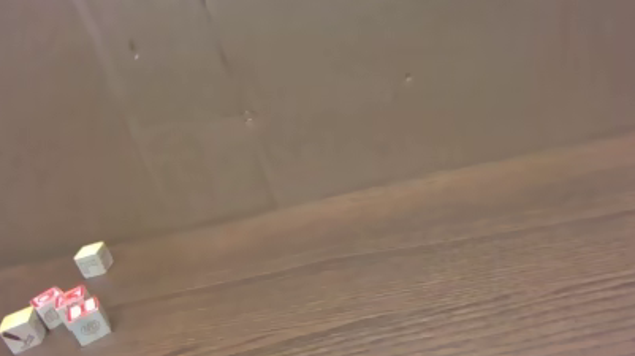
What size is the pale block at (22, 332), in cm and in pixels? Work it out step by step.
Physical size ≈ 3.8 cm
Edge pixels: (13, 314), (30, 348)
Size in the image = √((30 - 13)² + (348 - 314)²) = 38 px
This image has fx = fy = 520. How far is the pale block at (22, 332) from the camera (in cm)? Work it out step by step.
Depth = focal length × physical size / size in the image = 520 × 3.8 / 38 = 52.0 cm
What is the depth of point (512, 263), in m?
0.418
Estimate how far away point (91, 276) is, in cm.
62.6
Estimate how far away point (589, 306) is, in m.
0.350
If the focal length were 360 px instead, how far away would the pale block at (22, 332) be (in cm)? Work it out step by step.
Depth = focal length × physical size / size in the image = 360 × 3.8 / 38 = 36.0 cm
